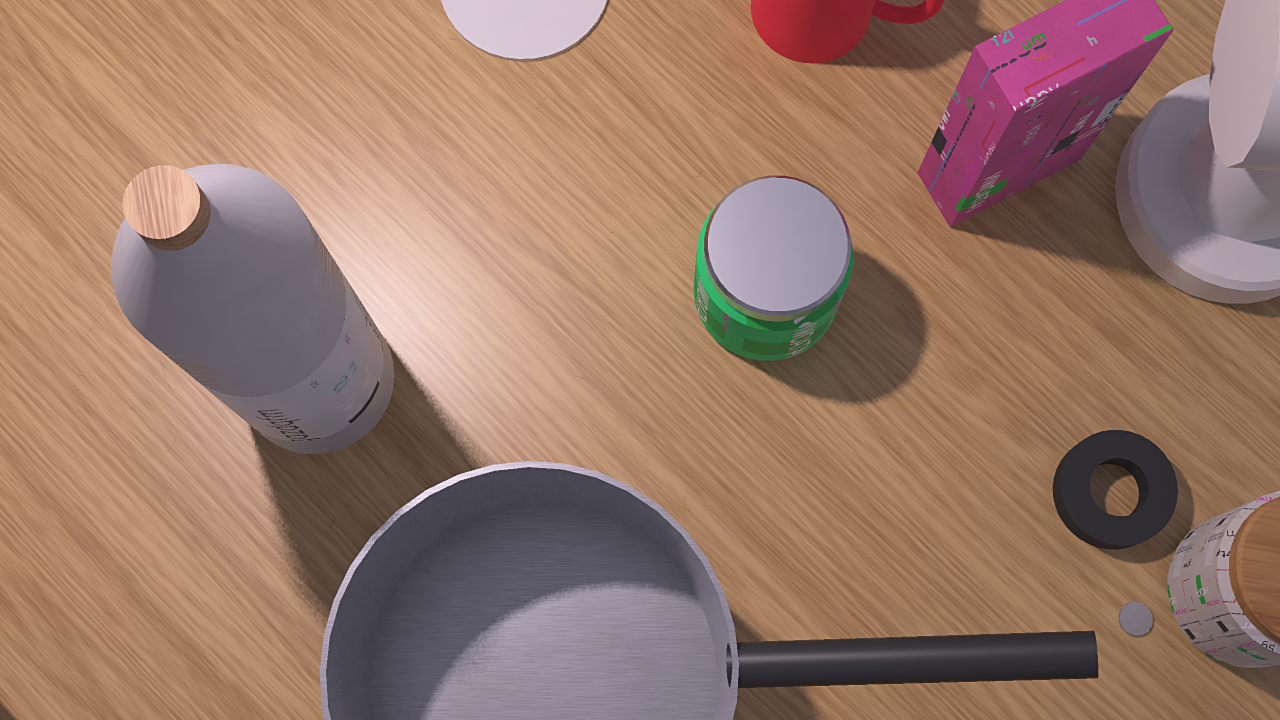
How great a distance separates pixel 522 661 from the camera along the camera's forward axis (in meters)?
0.913

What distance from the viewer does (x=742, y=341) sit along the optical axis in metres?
0.918

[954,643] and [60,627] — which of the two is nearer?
[954,643]

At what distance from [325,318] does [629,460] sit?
236mm

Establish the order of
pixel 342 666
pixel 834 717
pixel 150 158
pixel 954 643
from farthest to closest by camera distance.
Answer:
pixel 150 158 > pixel 834 717 > pixel 342 666 > pixel 954 643

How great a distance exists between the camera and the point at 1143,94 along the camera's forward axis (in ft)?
3.248

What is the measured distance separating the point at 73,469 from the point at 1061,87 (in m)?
0.570

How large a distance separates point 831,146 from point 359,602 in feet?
1.242

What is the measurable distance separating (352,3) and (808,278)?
0.340 m

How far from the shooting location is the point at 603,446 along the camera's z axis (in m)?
0.944

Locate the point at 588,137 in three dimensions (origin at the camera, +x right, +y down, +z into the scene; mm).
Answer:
(-30, -130, 986)

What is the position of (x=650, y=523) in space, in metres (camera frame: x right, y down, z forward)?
(0.005, 0.084, 0.868)

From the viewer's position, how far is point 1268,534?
0.821 m

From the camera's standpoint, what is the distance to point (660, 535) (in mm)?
878

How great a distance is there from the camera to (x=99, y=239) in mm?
974

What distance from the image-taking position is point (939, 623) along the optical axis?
920 mm
